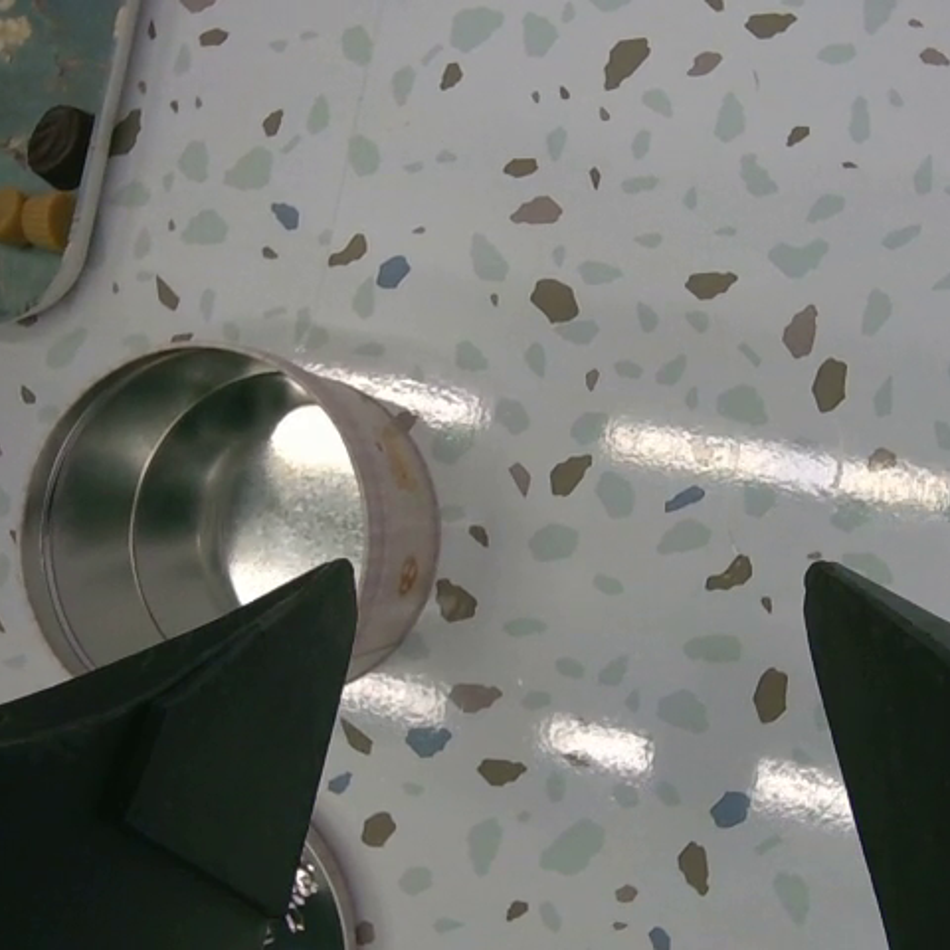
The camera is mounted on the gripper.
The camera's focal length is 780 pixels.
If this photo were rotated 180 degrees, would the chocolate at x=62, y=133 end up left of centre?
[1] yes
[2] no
2
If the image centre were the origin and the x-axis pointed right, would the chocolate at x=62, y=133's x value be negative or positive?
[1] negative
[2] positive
1
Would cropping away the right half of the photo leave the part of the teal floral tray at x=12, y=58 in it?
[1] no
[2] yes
2
